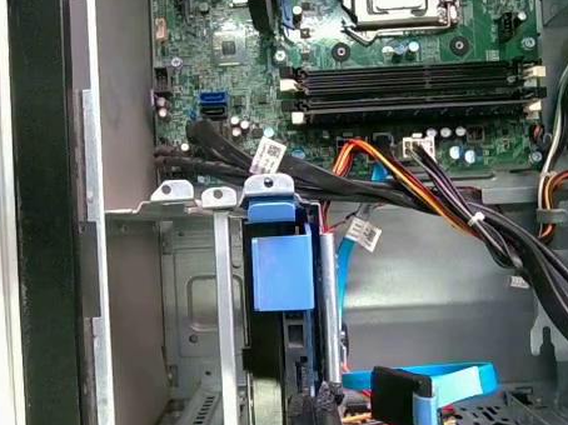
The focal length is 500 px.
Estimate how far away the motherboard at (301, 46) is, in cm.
31.7
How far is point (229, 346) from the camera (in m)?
0.176
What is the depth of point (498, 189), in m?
0.316
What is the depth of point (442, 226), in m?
0.329
